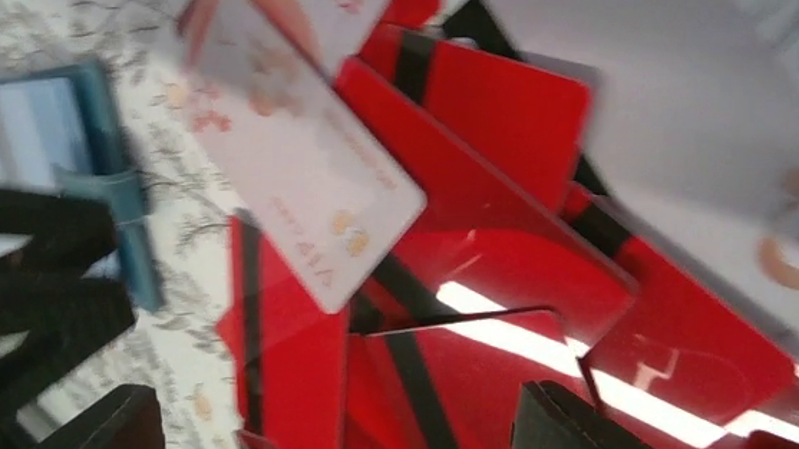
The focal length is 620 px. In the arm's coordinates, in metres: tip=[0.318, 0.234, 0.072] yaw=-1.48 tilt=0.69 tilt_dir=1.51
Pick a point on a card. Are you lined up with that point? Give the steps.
Card: at (332, 197)
Spot straight below the gripper: (513, 277)
Offset right in the image ≈ -0.054 m
Offset up in the image ≈ 0.007 m
Image right, in the arm's axes = (cos(yaw), sin(yaw)) = (cos(-1.48), sin(-1.48)) = (0.091, -0.996)
Image up, in the arm's axes = (-sin(yaw), cos(yaw)) = (0.996, 0.091)
Move = offset right × image right + offset up × image up = -0.054 × (0.091, -0.996) + 0.007 × (0.996, 0.091) = (0.002, 0.054) m
Goal = tip + move = (0.318, 0.234) + (0.002, 0.054) = (0.320, 0.288) m
Length of the move = √(0.002² + 0.054²) = 0.054 m
Lined up (within 0.02 m)? 0.054 ≥ 0.02, so no
